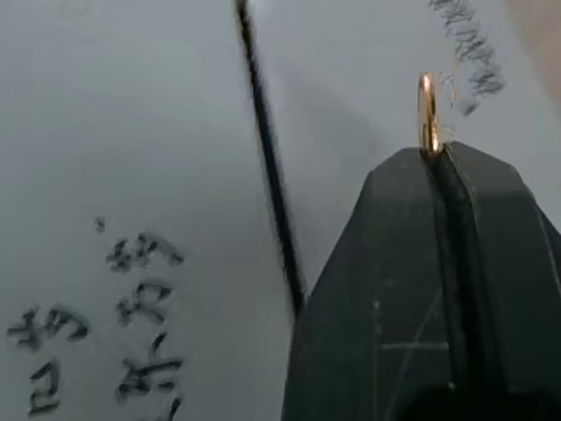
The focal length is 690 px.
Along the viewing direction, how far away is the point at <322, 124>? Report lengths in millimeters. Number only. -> 135
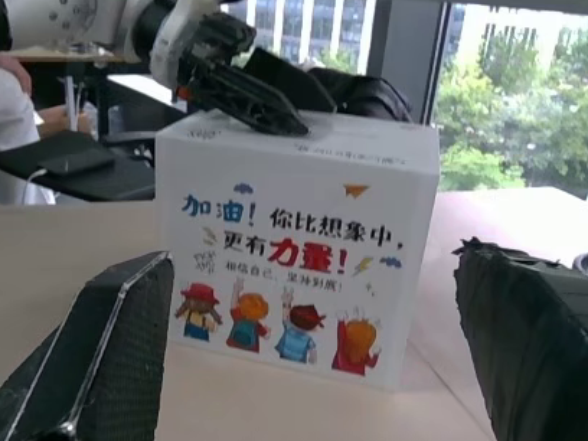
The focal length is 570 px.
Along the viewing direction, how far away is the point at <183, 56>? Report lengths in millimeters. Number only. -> 374
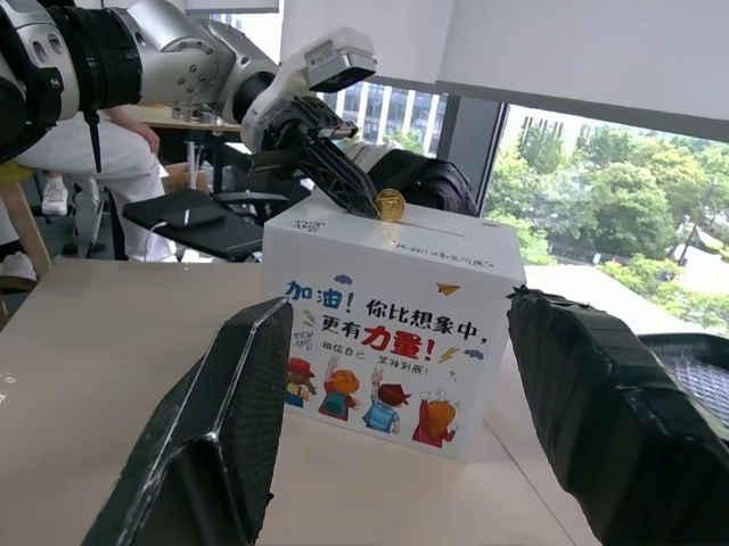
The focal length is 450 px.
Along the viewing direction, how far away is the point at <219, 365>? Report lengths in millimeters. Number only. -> 71
